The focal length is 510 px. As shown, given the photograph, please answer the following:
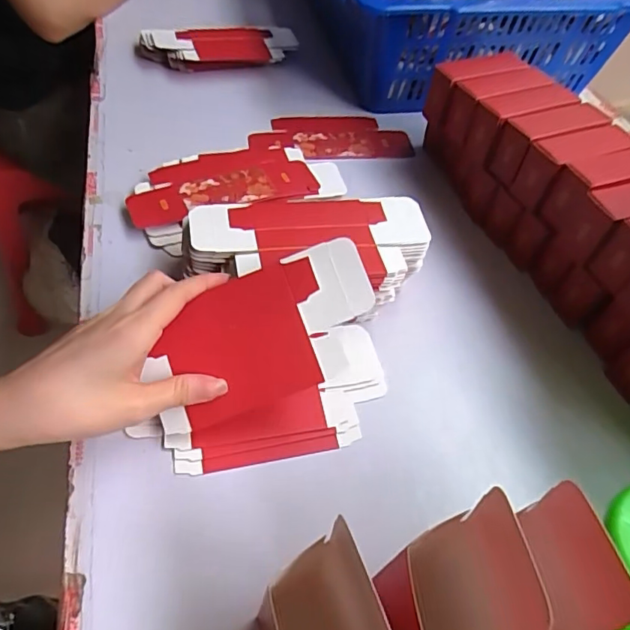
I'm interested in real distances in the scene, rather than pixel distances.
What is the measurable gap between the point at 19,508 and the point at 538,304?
937mm

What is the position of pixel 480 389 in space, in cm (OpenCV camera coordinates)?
(13.1, 5.9, 41.8)

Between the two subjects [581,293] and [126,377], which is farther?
[581,293]

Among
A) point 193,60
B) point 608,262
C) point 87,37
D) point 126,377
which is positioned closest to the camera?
point 126,377

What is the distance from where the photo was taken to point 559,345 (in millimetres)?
432

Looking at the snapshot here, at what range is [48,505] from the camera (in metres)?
0.934

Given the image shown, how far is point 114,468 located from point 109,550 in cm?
4.7

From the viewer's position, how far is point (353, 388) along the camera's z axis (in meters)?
0.369

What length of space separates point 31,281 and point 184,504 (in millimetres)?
920

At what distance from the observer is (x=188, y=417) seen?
12.63 inches

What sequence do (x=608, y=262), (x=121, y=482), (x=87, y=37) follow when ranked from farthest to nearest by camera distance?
(x=87, y=37) → (x=608, y=262) → (x=121, y=482)

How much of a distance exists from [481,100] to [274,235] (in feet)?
0.766

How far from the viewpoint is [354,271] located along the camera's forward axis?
1.034 ft

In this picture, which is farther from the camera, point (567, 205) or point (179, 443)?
point (567, 205)

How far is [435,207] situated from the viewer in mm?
505

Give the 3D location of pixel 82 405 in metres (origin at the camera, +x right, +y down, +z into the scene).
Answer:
(-0.122, 0.047, 0.269)

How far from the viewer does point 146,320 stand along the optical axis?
291 mm

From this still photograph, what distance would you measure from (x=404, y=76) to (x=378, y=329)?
31.8cm

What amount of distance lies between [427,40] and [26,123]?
680 millimetres

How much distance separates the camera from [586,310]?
0.417 m

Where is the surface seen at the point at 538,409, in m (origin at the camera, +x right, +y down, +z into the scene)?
(0.172, 0.072, 0.409)

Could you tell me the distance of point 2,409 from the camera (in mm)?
263

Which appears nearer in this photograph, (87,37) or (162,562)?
(162,562)
